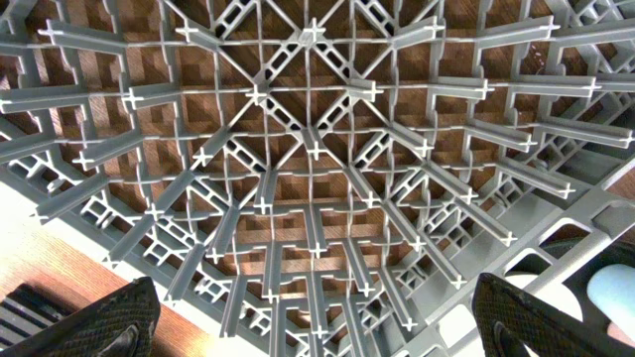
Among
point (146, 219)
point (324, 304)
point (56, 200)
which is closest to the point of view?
point (56, 200)

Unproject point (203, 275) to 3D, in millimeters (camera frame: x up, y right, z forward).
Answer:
(-98, -116, 327)

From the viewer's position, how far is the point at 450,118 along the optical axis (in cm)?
30.5

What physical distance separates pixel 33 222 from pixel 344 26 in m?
0.347

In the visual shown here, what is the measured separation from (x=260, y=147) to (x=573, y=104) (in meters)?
0.307

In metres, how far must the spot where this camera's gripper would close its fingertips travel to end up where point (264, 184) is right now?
0.171

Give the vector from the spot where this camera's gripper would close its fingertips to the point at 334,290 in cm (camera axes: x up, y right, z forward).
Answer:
(-8.8, 1.9, 25.7)

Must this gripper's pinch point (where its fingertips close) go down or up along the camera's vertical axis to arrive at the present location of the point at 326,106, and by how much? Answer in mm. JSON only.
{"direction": "up", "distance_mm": 98}

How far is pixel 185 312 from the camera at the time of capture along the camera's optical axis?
32.0cm

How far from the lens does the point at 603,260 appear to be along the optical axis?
14.68 inches

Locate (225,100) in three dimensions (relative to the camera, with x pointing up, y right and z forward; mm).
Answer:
(68, -81, 282)

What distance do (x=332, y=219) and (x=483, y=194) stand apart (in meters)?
0.156

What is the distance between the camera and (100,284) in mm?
336

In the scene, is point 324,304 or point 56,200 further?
point 324,304

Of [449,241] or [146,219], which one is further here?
[449,241]

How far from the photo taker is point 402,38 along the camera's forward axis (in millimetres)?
253

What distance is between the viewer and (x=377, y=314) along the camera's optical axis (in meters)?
0.360

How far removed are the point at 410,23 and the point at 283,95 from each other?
0.124 m

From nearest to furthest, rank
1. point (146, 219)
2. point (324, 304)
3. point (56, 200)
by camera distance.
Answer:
point (56, 200) → point (146, 219) → point (324, 304)

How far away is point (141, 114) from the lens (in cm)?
28.3

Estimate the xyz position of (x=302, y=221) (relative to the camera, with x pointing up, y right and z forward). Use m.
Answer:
(-0.043, -0.016, 0.326)

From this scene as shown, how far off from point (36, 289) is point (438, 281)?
0.420 metres

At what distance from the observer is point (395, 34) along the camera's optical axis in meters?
0.268

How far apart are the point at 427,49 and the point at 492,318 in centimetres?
25.6

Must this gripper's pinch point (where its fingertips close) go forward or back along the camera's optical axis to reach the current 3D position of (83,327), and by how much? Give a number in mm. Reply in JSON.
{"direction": "back", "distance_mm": 29}

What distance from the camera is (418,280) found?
0.353m

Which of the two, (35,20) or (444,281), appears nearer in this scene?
(35,20)
